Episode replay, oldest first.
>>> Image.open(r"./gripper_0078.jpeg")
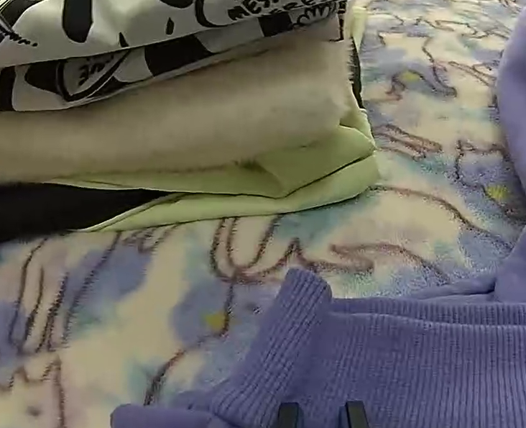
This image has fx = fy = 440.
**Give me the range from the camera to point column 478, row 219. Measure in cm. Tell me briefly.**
It's about 18.8 cm away.

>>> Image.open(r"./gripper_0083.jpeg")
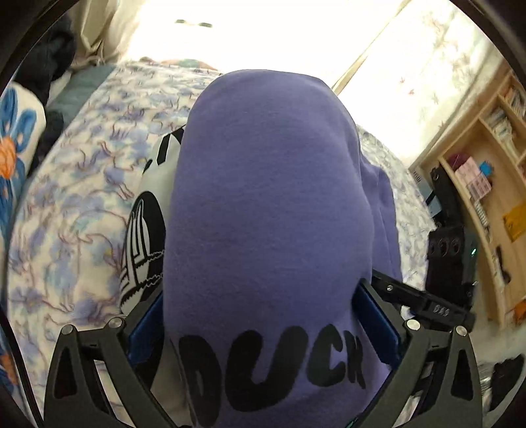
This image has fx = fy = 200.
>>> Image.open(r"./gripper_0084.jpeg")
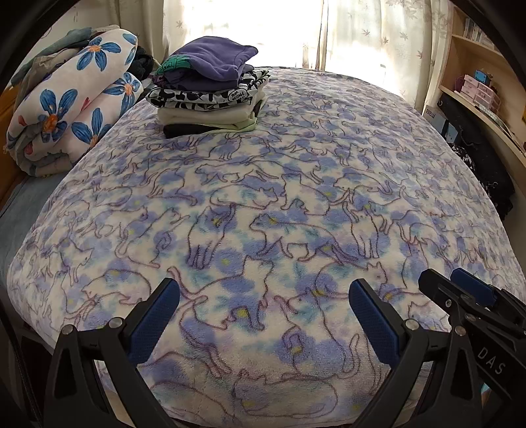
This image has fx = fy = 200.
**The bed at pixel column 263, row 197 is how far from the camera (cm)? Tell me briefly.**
34.8 cm from the camera.

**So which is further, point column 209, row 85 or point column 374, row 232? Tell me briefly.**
Point column 209, row 85, it's more distant.

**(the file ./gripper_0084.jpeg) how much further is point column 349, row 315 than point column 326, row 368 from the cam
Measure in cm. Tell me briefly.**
It's 4.7 cm farther away.

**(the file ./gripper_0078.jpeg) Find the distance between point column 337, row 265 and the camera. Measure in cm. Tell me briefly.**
I'd say 18.0 cm.

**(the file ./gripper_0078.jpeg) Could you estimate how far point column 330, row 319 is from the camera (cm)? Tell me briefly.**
Depth: 13.2 cm.

